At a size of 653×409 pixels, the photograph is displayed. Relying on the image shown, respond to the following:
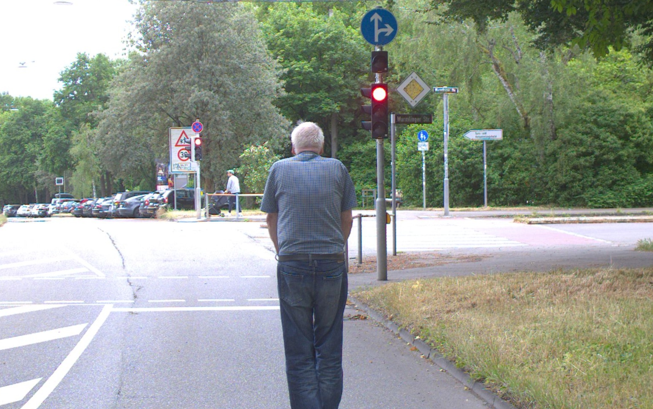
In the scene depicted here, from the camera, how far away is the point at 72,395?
11177 millimetres

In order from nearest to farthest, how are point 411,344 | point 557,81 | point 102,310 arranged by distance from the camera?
point 411,344 < point 102,310 < point 557,81

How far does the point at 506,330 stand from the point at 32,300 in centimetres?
908

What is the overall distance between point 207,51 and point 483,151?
1404 cm

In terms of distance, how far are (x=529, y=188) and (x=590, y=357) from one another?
4532 cm

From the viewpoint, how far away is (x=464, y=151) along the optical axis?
54.8m

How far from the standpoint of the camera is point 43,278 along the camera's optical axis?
2481 centimetres

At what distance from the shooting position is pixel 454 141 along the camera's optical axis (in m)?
56.8

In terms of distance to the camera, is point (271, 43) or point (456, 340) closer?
point (456, 340)

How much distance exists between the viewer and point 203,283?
23634 millimetres

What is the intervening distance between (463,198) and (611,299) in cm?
4230

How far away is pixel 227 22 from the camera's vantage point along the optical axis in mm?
62665

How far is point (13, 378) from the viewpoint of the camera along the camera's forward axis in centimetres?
1208

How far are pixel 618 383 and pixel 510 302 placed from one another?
18.4 ft

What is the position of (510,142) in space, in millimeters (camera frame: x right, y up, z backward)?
(6997, 2351, -55591)

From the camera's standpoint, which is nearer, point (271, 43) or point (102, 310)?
point (102, 310)

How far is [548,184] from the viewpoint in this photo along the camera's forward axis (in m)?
54.5

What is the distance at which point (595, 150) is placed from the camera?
175 ft

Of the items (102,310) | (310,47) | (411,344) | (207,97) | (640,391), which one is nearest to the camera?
(640,391)

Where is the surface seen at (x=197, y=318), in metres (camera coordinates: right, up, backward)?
(-1.56, -1.37, -17.61)

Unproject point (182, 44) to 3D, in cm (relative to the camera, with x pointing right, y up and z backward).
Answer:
(-636, 698, -6407)

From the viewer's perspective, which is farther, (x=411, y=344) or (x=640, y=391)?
(x=411, y=344)

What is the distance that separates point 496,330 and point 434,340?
1.07 meters
